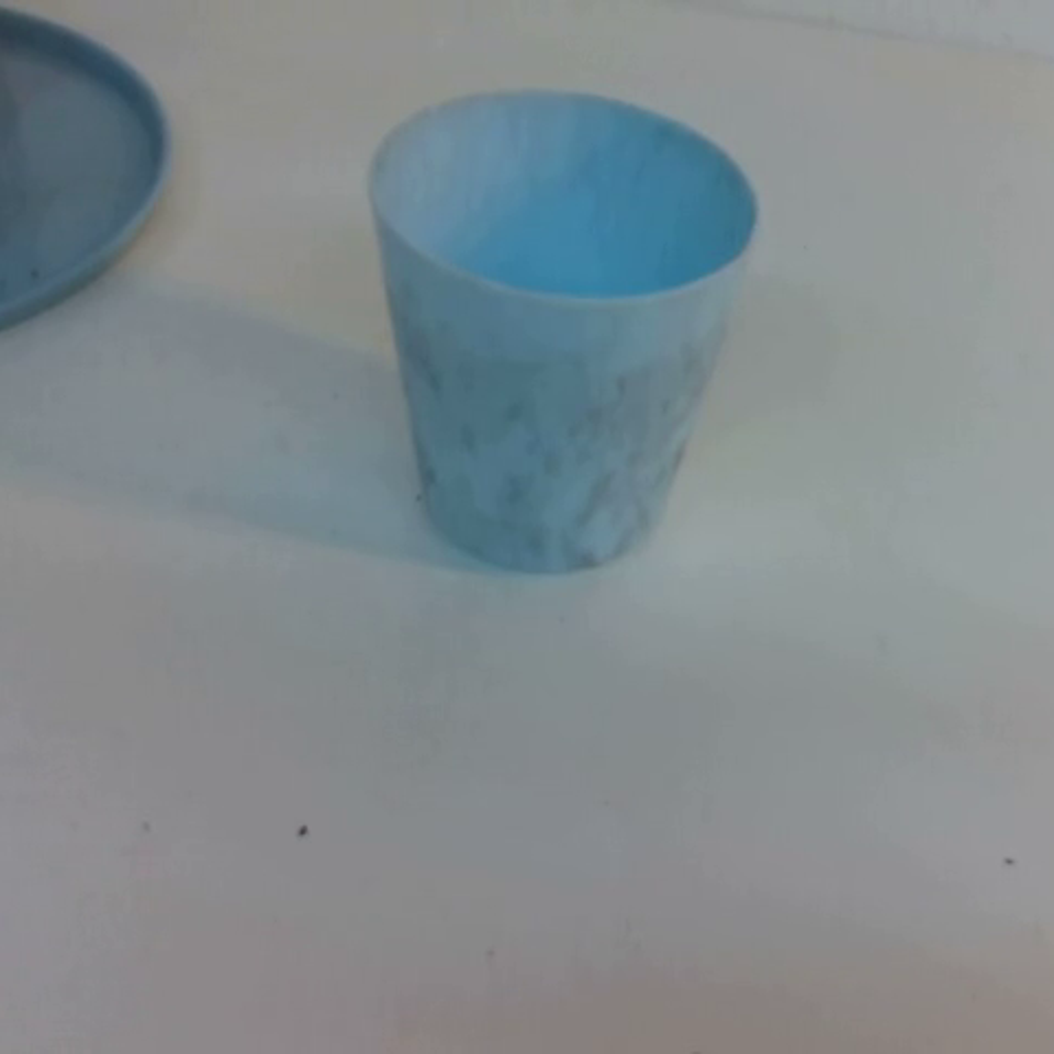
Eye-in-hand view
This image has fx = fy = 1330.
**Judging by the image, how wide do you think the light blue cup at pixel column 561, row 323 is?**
Roughly 66 mm.

